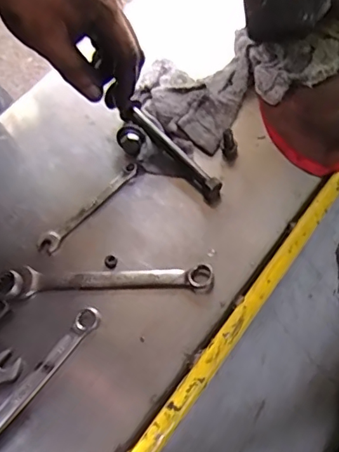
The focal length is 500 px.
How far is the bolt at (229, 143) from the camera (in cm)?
47.7
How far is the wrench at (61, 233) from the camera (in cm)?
45.3
